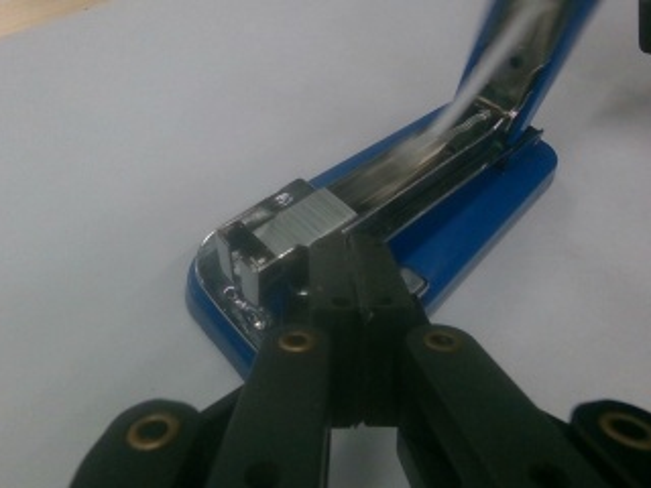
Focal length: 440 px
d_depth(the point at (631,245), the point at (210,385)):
3.8 cm
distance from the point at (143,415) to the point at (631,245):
16.0 cm
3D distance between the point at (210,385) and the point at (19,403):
4.9 cm
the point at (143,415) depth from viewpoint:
5.9 cm
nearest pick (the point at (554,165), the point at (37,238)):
the point at (37,238)
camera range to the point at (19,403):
10.9 cm
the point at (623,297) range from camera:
14.0 cm
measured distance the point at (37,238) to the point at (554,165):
17.9 cm
